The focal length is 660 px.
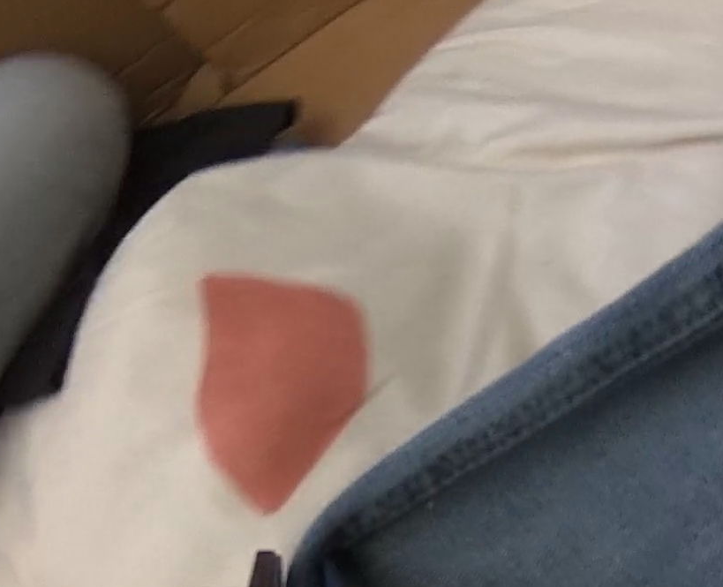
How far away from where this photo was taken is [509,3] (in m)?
0.291

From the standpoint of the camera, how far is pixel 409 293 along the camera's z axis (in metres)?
0.224

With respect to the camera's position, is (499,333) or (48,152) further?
(48,152)

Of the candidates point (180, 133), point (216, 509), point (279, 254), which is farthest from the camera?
point (180, 133)

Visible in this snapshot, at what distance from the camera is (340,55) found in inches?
15.65

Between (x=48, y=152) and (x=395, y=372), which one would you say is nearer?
(x=395, y=372)

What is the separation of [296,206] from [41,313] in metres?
0.112

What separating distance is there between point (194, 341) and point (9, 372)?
94 mm

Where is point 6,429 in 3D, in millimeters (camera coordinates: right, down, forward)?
(-142, 50, 235)

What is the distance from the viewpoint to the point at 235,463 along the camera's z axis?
0.197 metres

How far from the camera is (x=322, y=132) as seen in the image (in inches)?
14.44

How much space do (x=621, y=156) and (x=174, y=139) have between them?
237 mm

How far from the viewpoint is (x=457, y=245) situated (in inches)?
9.23

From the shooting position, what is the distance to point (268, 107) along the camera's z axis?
35.8 centimetres

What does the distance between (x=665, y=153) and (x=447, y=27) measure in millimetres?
180

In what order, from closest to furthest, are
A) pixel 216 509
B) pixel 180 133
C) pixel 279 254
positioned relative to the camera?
pixel 216 509
pixel 279 254
pixel 180 133

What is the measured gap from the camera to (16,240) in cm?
24.1

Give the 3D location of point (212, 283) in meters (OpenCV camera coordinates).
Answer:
(-0.051, -0.004, 0.227)

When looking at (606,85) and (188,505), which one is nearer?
(188,505)

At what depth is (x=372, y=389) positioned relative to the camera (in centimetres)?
20.4

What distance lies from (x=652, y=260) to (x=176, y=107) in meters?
0.353

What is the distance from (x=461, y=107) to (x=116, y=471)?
0.649 feet

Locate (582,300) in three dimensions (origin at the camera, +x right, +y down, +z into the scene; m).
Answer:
(0.071, 0.000, 0.206)
